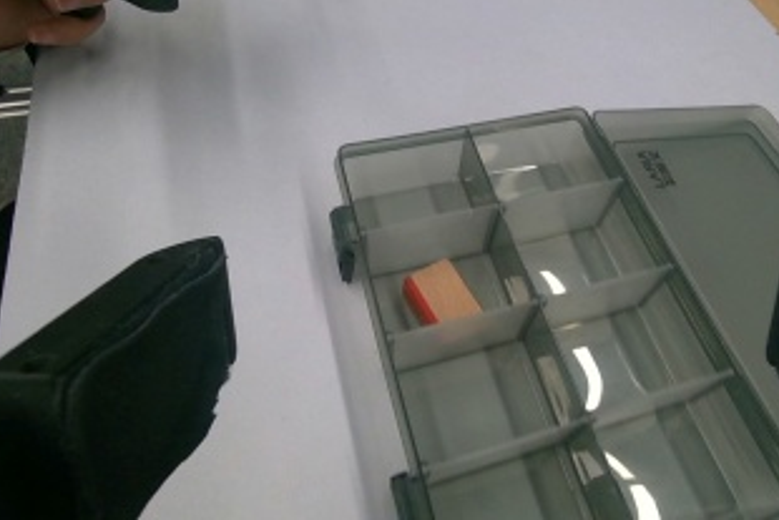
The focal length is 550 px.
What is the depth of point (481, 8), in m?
0.39
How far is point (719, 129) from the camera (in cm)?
32.9
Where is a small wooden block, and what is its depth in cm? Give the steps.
Pixel: (438, 297)
Edges: (412, 310), (463, 284)
Size in the image = sqrt((463 - 412)^2 + (310 - 284)^2) = 57 px
True size: about 2.6 cm
Depth = focal length * true size / size in the image = 550 * 2.6 / 57 = 25.1 cm
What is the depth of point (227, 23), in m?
0.35
